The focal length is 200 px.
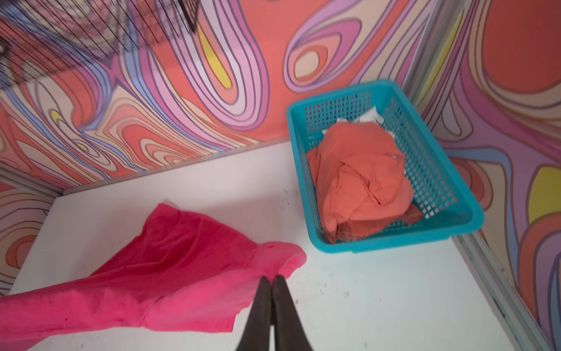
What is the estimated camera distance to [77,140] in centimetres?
56.8

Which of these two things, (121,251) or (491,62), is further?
(121,251)

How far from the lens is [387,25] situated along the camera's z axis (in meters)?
0.403

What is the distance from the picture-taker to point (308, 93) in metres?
0.511

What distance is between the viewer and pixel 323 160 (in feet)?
1.571

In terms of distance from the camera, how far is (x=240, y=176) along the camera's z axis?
56.3 centimetres

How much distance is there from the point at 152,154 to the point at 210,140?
0.199 meters

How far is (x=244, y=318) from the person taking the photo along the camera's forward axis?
38.7 cm

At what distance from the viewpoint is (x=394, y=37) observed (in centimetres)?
42.1

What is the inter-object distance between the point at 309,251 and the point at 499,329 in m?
0.305

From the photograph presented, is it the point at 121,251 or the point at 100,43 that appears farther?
the point at 121,251

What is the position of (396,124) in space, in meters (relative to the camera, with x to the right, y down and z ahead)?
(0.295, -0.110, 0.459)

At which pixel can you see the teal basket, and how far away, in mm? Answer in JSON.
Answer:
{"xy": [379, 244], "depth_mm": 306}

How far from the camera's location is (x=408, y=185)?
1.314ft

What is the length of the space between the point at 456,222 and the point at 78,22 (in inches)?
29.07

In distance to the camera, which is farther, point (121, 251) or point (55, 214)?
point (55, 214)

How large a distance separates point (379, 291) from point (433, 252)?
12.6 centimetres

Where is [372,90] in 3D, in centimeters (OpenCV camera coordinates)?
(25.0, -19.3, 48.2)
